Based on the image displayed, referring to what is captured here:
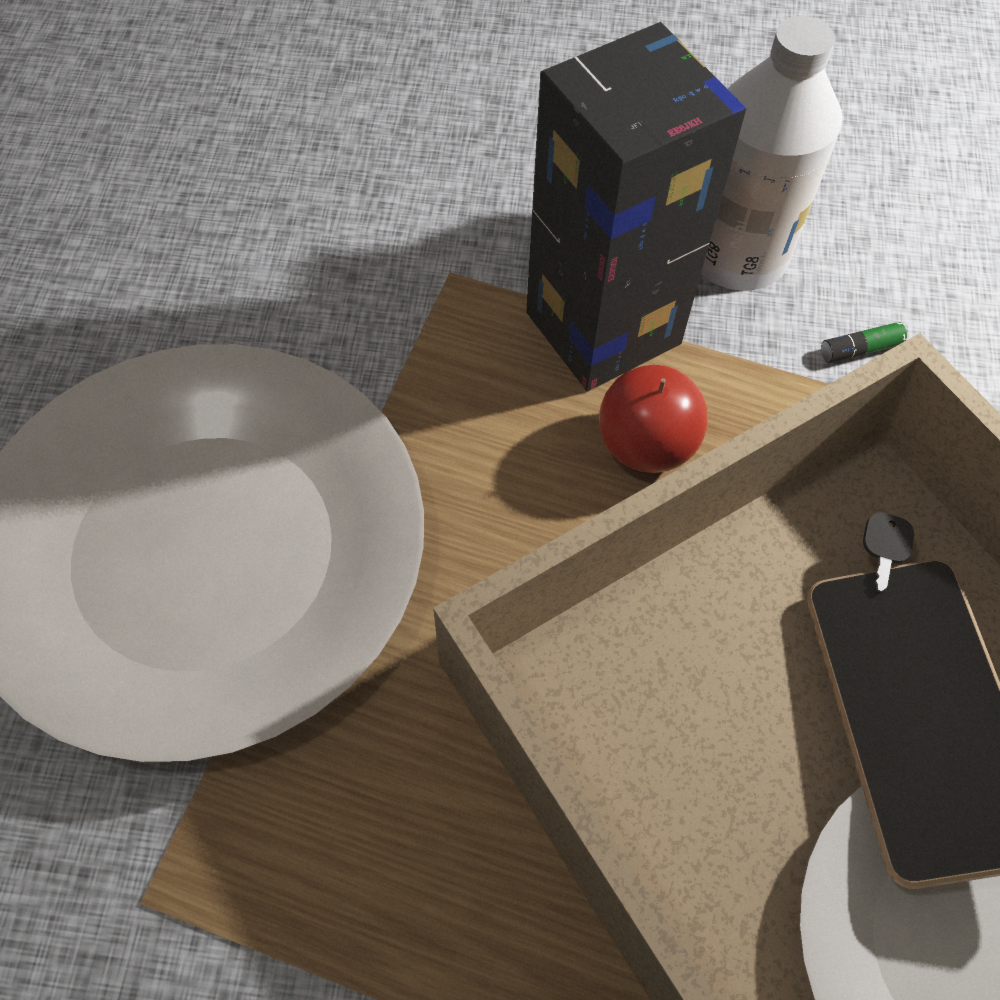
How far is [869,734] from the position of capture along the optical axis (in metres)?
0.517

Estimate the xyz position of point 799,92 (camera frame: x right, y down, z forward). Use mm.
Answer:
(157, -214, 562)

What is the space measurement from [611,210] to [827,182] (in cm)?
28.5

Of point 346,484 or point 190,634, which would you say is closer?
point 190,634

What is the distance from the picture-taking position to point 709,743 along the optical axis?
53.7 centimetres

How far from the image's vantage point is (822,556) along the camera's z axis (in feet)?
1.925

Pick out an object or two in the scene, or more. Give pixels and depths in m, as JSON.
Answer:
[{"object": "box", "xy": [625, 199], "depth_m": 0.500}, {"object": "bottle", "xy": [775, 157], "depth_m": 0.580}]

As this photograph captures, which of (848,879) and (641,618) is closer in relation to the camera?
(848,879)

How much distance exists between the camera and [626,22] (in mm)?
795

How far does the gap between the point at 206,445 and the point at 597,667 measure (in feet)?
0.837

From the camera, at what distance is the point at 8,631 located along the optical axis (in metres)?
0.545

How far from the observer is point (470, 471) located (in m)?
0.612

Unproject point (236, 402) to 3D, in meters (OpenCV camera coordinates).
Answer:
(-0.152, -0.056, 0.619)

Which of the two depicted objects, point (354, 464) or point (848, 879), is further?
point (354, 464)

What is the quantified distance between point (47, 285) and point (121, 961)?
40.6 centimetres

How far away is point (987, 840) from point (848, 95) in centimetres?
52.4

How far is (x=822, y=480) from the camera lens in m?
0.609

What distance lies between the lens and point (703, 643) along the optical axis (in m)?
0.562
